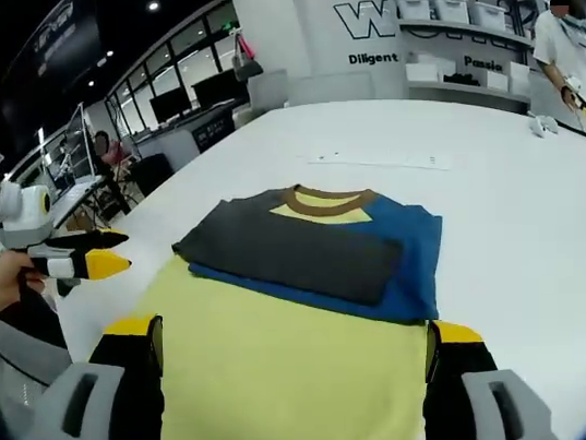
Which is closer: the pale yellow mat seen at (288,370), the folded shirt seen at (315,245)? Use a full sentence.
Of the pale yellow mat seen at (288,370) and the folded shirt seen at (315,245), the shallower in depth is the pale yellow mat.
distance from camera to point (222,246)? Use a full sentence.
The depth of point (222,246) is 310mm.
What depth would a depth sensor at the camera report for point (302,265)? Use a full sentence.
From where the picture was taken, point (302,265) is about 254mm away.
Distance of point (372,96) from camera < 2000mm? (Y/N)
Y.
